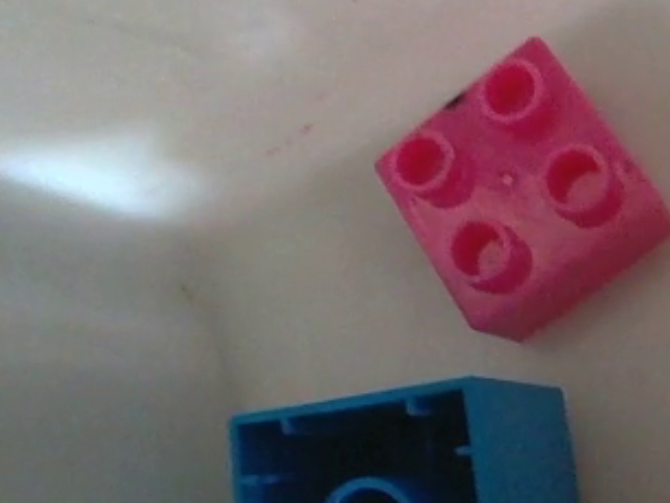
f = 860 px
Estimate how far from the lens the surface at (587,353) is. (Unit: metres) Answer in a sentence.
The surface at (587,353) is at a depth of 0.127 metres.
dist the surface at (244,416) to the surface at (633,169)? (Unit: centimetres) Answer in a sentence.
As the crow flies, the surface at (244,416) to the surface at (633,169) is 6.1 centimetres.
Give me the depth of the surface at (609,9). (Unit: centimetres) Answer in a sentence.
The surface at (609,9) is at a depth of 13.5 centimetres.
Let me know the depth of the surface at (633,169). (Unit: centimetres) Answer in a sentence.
The surface at (633,169) is at a depth of 11.4 centimetres.
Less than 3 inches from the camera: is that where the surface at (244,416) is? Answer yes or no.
No.
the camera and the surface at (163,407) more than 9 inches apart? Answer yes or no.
No.
